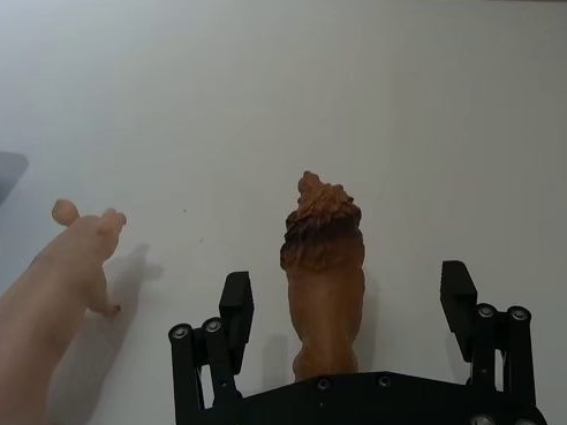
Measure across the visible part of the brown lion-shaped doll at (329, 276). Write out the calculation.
Physical span ≈ 2.9 cm
Endpoints: (286, 276), (364, 276)
Span in pixels = 364 − 286 = 78 px
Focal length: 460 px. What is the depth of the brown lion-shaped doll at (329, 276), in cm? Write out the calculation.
Distance = focal length × physical span / span in pixels = 460 × 2.9 / 78 = 17.1 cm
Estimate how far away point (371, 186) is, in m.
0.269
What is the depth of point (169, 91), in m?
0.335
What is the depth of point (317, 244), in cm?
16.0
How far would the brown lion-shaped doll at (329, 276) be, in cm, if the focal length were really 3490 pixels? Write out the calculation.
Distance = focal length × physical span / span in pixels = 3490 × 2.9 / 78 = 129.8 cm
